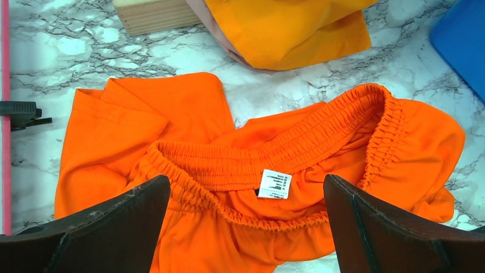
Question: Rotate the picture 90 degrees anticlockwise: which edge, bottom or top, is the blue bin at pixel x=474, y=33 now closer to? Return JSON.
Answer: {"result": "top"}

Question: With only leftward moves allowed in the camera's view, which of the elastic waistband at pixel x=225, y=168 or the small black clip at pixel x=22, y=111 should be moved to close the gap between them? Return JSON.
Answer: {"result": "the elastic waistband"}

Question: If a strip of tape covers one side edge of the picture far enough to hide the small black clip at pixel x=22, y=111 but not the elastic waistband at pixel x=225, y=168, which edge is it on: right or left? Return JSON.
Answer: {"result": "left"}

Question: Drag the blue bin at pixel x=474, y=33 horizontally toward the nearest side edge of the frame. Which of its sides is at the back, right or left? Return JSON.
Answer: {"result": "left"}

